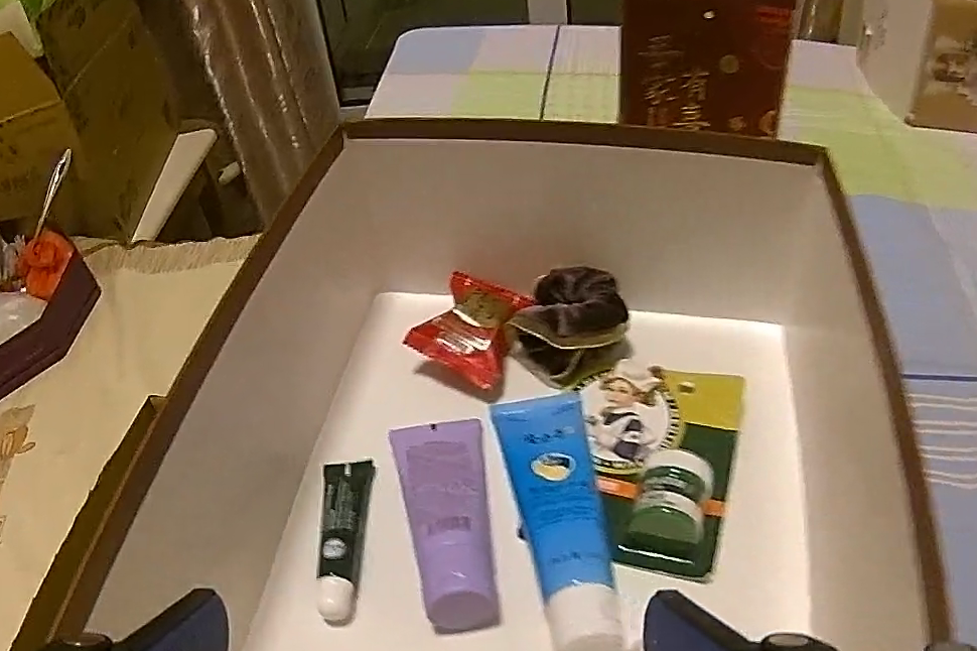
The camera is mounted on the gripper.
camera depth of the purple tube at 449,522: 31.0 cm
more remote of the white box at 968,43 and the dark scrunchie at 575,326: The white box
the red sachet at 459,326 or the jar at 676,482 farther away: The red sachet
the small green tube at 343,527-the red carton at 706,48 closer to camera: The small green tube
